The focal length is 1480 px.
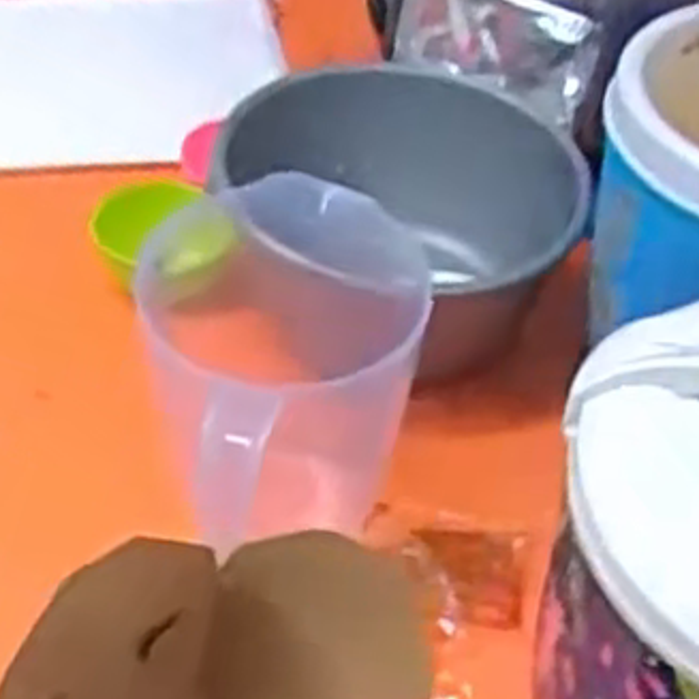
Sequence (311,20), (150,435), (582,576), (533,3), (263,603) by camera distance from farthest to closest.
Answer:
(311,20) → (150,435) → (533,3) → (582,576) → (263,603)

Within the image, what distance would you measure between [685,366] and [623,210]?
232 mm

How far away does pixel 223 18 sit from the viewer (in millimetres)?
1269

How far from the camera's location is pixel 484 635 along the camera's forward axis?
80.8 centimetres

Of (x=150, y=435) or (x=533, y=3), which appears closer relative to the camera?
(x=533, y=3)

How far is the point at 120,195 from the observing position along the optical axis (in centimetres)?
107.3

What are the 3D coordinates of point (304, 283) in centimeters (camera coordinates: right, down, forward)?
(-2.6, -3.9, 87.2)

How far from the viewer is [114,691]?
574 mm

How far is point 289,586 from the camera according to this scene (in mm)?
550

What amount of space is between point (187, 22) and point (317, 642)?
80.9 cm

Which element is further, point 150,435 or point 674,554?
point 150,435

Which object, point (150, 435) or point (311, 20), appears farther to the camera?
point (311, 20)

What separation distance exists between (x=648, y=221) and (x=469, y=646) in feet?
0.83

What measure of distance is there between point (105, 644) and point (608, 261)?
0.41m

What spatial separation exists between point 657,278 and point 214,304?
279 mm

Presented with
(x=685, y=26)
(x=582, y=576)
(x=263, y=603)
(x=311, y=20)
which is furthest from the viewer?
(x=311, y=20)

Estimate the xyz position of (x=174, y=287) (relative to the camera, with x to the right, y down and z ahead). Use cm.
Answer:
(-11.0, -3.9, 93.7)

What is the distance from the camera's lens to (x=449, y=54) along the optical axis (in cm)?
104.2

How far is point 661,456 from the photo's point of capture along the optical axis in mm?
641

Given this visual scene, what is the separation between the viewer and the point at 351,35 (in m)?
1.51

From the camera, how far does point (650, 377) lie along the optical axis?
0.63 meters

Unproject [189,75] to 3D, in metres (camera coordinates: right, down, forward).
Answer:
(-0.140, -0.240, 1.299)

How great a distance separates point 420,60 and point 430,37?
1.9 centimetres
